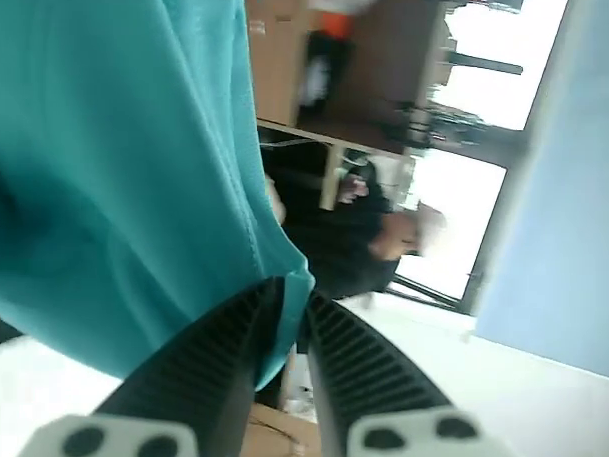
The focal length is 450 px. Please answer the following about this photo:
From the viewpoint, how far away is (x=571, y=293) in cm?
197.3

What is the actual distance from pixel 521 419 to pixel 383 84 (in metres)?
1.86

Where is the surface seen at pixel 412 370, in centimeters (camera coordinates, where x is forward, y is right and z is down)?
(9.5, 2.3, 3.0)

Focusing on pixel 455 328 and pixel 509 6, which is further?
pixel 455 328

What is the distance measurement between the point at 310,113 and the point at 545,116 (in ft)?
3.86

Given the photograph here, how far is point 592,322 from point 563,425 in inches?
21.51

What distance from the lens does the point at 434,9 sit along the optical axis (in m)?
1.09

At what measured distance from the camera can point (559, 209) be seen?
6.264ft

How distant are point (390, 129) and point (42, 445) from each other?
3.727 ft

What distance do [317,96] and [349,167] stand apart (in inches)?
15.12

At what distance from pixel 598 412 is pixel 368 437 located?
2536 millimetres

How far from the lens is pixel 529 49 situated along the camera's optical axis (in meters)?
1.88

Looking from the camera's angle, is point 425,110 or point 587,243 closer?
point 425,110

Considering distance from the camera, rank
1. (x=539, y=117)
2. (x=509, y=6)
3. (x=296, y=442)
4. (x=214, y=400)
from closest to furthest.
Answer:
(x=214, y=400) → (x=509, y=6) → (x=296, y=442) → (x=539, y=117)

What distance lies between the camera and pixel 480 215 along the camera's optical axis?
2.06m

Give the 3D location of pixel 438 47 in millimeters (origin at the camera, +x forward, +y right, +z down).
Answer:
(1082, 323, -436)

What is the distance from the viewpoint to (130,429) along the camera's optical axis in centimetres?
7.4

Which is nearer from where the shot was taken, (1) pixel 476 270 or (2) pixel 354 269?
(2) pixel 354 269

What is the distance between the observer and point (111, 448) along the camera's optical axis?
7.0cm

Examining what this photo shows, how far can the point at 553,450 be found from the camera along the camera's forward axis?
7.118ft

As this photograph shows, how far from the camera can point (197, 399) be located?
8.7cm

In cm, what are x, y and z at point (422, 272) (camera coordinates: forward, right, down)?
(219.3, 57.7, 21.5)

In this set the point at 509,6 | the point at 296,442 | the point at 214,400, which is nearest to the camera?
the point at 214,400
